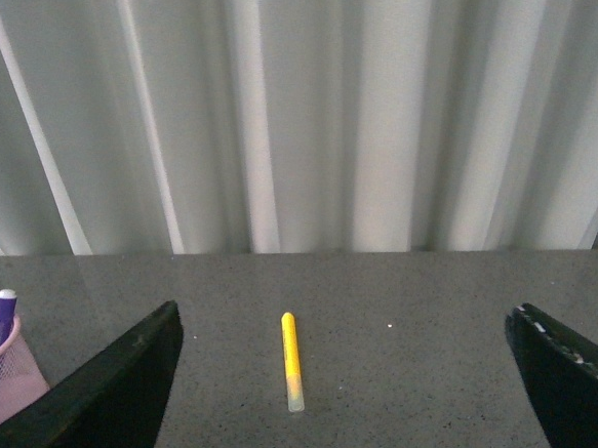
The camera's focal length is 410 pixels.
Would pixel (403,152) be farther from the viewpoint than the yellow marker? Yes
